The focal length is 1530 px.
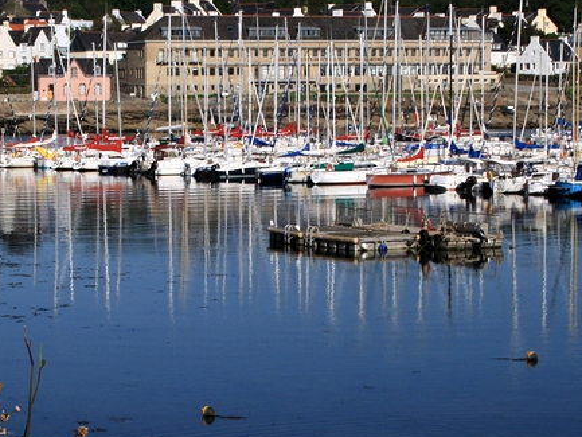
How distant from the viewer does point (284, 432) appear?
17.2 metres

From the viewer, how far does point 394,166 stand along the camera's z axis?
6588 centimetres

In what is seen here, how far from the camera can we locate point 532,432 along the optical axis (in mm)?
17804

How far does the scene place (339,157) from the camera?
228 feet

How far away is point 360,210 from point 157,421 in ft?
118

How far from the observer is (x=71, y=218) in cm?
4813

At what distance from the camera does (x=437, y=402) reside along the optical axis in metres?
19.5

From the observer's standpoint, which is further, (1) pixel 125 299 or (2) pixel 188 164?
(2) pixel 188 164

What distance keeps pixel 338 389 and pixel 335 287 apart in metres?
11.1

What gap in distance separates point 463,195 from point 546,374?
38710mm

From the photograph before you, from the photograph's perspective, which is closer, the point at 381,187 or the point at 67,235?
the point at 67,235

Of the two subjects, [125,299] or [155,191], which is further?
[155,191]

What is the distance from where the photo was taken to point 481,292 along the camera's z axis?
31185 millimetres

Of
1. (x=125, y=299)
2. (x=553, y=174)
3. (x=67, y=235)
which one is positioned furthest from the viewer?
(x=553, y=174)

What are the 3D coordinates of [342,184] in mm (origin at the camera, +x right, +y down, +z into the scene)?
(2097, -1379, 63947)

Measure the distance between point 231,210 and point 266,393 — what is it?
31.9 metres

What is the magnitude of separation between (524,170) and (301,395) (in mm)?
45544

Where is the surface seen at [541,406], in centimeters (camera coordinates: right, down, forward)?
(313, 236, 1941)

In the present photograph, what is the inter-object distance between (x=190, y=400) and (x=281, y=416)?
137 cm

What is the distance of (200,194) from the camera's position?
59.8 m

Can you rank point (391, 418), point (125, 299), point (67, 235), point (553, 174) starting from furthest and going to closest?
point (553, 174)
point (67, 235)
point (125, 299)
point (391, 418)

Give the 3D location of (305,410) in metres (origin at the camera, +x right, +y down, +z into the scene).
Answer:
(0.18, 2.32, 18.51)

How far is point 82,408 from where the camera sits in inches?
714
